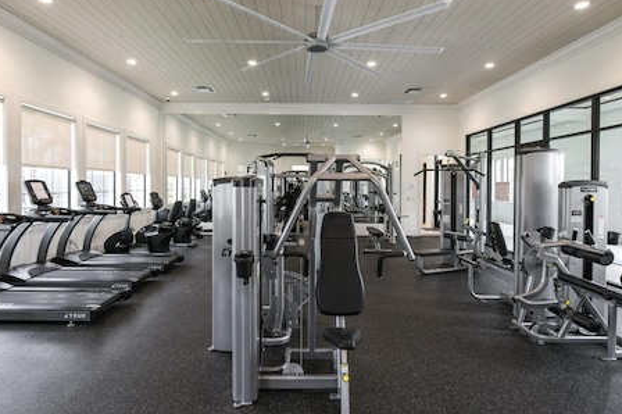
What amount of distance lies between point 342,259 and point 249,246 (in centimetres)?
64

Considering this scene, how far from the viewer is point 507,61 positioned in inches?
241

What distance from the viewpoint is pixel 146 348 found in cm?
312

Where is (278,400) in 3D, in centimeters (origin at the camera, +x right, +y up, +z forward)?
(-22, -125, 243)

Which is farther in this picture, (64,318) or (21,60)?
(21,60)

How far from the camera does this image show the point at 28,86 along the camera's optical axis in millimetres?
4967

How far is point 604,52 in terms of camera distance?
15.9 feet

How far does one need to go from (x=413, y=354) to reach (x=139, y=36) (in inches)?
210

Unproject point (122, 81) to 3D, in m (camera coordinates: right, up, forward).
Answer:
(-3.88, 2.61, 7.29)

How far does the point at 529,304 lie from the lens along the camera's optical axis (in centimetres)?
341

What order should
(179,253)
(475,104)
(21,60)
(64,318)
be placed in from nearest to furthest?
(64,318) → (21,60) → (179,253) → (475,104)

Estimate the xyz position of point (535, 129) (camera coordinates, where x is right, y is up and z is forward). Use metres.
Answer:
(4.02, 1.40, 6.58)

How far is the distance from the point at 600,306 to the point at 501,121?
447 cm

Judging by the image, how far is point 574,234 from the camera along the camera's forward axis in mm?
3835

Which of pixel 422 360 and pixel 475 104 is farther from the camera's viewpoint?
pixel 475 104

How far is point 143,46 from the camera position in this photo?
543 centimetres

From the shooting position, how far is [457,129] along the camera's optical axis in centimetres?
946

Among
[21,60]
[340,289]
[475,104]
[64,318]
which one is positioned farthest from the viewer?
[475,104]

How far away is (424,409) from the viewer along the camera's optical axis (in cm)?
236

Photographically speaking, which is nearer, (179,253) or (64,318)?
(64,318)

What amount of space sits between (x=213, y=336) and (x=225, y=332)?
0.49 ft

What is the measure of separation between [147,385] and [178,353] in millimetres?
475

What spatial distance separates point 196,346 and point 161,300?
1.44 metres
